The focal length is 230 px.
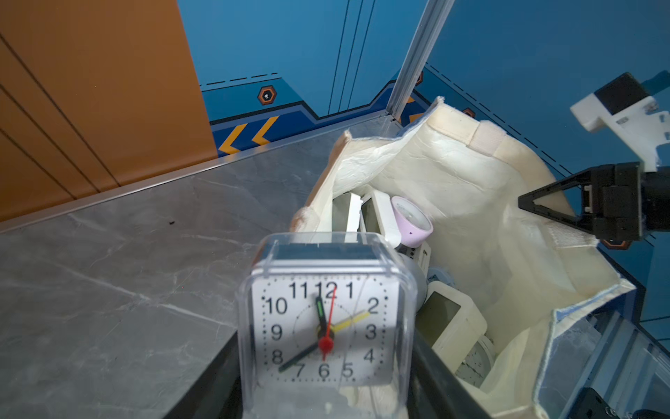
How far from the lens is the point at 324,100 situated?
64.1 cm

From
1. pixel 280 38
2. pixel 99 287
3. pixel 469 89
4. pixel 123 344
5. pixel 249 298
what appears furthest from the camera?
pixel 469 89

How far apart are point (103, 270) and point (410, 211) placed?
1.711 ft

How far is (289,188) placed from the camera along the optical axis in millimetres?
541

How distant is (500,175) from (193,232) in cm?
51.9

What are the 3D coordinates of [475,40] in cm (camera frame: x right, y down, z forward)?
(36.0, -37.9, 57.2)

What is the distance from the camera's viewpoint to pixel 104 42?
0.333 m

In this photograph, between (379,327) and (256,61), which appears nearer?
(379,327)

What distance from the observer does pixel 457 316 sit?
0.286 m

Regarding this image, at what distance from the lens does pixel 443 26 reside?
2.024 feet

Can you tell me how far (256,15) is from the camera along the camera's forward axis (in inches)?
16.27

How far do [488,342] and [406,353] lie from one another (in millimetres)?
359

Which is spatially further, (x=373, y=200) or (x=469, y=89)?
(x=469, y=89)

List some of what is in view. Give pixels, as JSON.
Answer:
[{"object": "clear square plastic alarm clock", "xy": [326, 318]}]

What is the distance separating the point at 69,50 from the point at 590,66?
2.814 ft

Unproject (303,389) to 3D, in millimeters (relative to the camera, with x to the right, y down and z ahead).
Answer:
(-8, 53, 73)

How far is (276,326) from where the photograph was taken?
7.0 cm

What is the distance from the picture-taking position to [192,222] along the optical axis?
0.457 meters
